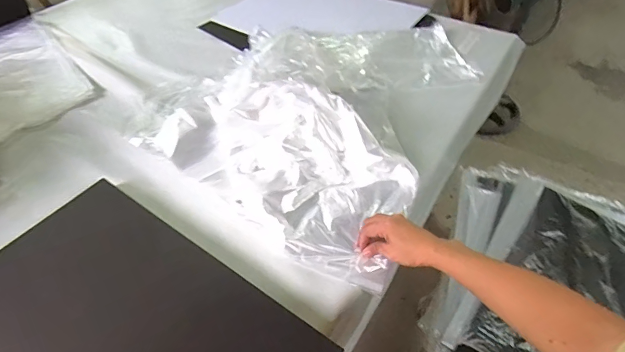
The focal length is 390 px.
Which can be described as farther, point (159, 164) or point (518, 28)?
point (518, 28)

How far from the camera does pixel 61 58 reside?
37.00 inches

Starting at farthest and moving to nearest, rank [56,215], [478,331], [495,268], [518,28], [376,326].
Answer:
[518,28]
[376,326]
[478,331]
[56,215]
[495,268]

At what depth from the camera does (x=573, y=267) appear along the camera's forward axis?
0.80 m

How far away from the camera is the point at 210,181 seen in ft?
2.20

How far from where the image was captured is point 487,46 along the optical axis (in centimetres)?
94.7

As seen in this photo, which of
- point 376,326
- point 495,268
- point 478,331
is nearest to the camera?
point 495,268

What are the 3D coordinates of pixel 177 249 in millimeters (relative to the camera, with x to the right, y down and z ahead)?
(-198, 107, 572)

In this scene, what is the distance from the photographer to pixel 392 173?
663 millimetres

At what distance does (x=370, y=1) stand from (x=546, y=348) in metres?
0.99

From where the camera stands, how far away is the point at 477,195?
0.92m

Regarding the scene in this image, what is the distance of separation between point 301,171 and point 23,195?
50.0cm

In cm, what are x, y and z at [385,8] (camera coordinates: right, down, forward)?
(20.2, -46.3, 108.0)

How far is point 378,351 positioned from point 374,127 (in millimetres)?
804

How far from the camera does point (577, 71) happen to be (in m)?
2.13

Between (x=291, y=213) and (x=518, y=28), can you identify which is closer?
(x=291, y=213)

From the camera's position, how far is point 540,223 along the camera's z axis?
0.86 meters

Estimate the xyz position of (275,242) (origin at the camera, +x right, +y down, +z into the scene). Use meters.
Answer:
(-0.056, 0.101, 0.592)

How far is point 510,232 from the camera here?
825 mm

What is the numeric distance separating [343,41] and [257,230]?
22.04 inches

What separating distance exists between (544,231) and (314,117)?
57.8cm

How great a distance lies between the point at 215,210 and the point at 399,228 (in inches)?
11.77

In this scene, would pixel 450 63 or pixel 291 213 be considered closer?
pixel 291 213
